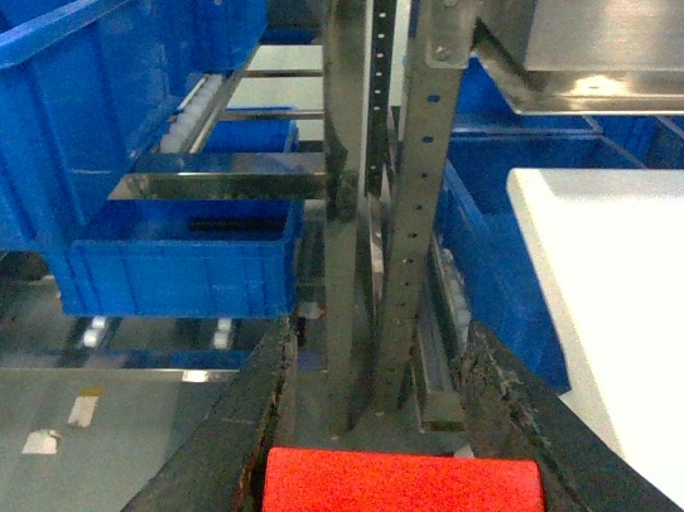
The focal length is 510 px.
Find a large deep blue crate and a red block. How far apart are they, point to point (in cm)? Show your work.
Large deep blue crate: pixel (51, 52), depth ≈ 36.5 cm
Red block: pixel (306, 479), depth ≈ 6.7 cm
Offset across the image ≈ 25.5 cm
Depth offset = 36.5 - 6.7 = 29.8 cm
Straight-line distance = √(offset across the image² + depth offset²) = √(25.5² + 29.8²) = 39.2 cm
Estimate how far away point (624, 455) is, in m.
0.27
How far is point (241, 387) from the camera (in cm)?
7.7
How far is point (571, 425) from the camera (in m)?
0.07
